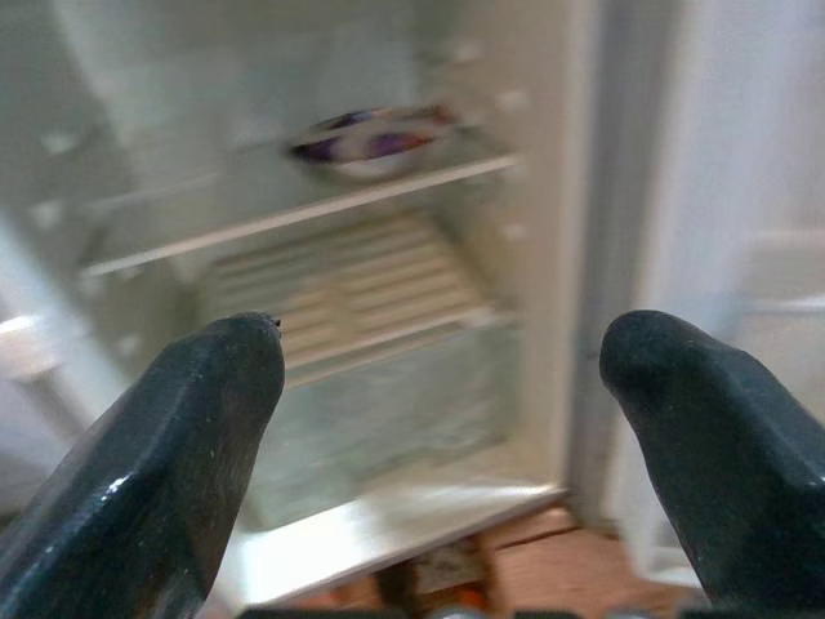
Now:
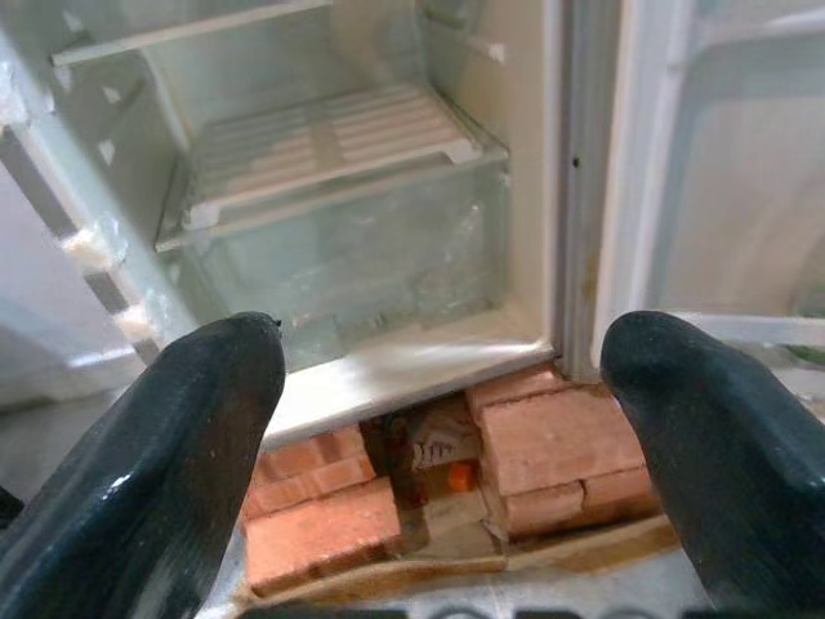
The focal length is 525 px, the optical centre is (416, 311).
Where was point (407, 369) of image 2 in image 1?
[419, 514]
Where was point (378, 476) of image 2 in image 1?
[389, 605]
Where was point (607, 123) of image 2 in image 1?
hidden
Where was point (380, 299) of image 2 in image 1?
[392, 444]
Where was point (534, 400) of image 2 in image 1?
[546, 541]
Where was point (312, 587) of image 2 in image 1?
out of view
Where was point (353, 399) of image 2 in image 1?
[366, 549]
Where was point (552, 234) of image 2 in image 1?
[565, 400]
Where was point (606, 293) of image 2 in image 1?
[622, 472]
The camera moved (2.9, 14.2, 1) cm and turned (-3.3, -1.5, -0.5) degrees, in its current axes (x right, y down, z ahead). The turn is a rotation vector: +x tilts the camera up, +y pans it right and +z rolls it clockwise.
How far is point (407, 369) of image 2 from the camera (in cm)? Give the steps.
Match in image 1: (419, 514)
Lens distortion: small
Without the rotation = (419, 514) rotated by (3.3, 1.5, 0.5) degrees = (431, 480)
Shift in y = 480 - 369 = 111 px
Pixels from centre = 480 - 311 = 169 px
Depth = (focal length * move down - pixels from centre * move ahead) / shift = (525 * 14.2 - 169 * 1) / 111 = (7455 - 169) / 111 = 7286 / 111 = 65.6 cm
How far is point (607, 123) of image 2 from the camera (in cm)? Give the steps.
Match in image 1: hidden, so can't triangulate
Estimated depth ~ 41.0 cm
